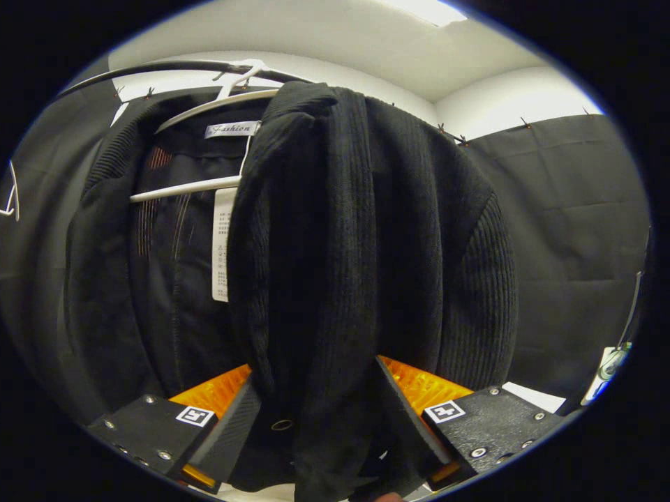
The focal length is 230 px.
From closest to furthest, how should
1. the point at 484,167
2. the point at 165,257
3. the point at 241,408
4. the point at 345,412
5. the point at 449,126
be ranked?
the point at 241,408
the point at 345,412
the point at 165,257
the point at 484,167
the point at 449,126

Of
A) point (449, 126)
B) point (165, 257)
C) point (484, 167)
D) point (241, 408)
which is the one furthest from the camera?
point (449, 126)

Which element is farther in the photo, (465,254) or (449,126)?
(449,126)

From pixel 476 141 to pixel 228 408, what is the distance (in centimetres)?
181.7

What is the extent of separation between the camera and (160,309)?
0.130 meters

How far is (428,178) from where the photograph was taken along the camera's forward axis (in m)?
0.118

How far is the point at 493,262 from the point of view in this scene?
111mm

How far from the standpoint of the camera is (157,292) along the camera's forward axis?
0.433ft

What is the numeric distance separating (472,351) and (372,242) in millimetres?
99

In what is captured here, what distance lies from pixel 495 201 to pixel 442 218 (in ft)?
0.148

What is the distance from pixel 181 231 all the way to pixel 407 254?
155 millimetres

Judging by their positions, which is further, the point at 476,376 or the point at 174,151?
the point at 174,151

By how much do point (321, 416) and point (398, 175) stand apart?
16.6cm

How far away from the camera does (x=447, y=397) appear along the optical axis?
6.7cm

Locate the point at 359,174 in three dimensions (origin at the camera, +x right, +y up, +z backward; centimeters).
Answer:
(1.4, 4.6, -11.2)

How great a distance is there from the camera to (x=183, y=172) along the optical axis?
143mm

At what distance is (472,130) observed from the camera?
1633mm

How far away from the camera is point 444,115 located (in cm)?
197.7

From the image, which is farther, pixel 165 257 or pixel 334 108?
pixel 165 257

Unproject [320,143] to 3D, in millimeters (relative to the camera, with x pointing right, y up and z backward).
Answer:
(-7, 69, -112)

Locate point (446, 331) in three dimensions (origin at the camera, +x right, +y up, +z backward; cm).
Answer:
(6.7, -5.3, -11.3)

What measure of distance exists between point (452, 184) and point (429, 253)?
0.053 metres

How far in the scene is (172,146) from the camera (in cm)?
14.3
